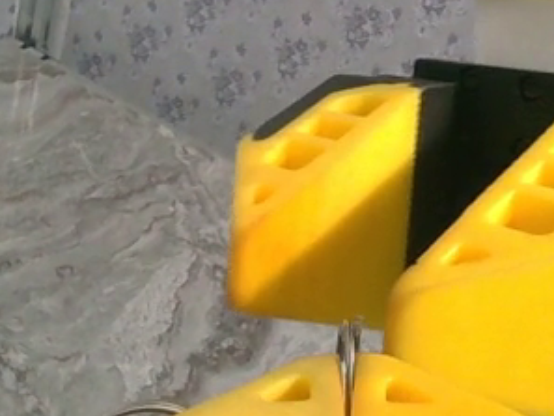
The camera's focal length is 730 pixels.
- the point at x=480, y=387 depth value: 10.8 cm
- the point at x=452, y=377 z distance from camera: 10.8 cm
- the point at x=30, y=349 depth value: 50.3 cm
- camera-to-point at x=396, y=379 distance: 8.5 cm
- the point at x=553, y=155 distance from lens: 12.6 cm
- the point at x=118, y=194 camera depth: 65.6 cm
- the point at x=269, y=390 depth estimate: 8.3 cm
